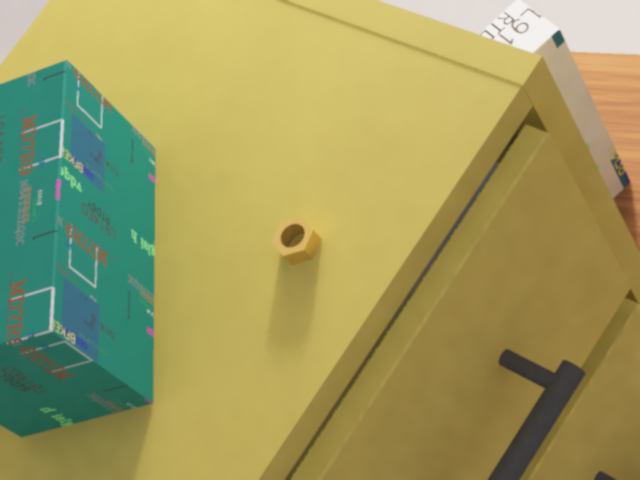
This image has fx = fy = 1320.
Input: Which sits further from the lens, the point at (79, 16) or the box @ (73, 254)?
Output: point at (79, 16)
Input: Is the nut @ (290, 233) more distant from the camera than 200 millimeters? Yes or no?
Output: Yes.
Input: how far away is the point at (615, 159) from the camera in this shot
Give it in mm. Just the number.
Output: 850
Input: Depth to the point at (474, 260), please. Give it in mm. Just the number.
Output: 524
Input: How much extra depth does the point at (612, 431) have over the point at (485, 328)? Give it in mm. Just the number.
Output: 140
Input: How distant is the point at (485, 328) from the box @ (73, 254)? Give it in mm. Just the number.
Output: 172
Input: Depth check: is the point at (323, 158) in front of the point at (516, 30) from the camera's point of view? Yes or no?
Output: Yes.
